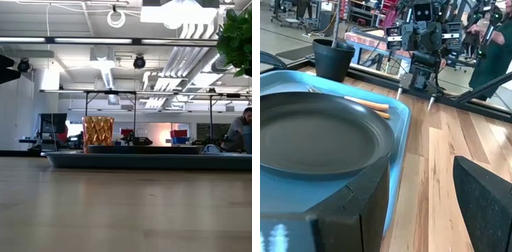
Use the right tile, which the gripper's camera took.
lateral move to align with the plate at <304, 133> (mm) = left by 183
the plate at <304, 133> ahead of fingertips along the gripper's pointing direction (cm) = 27
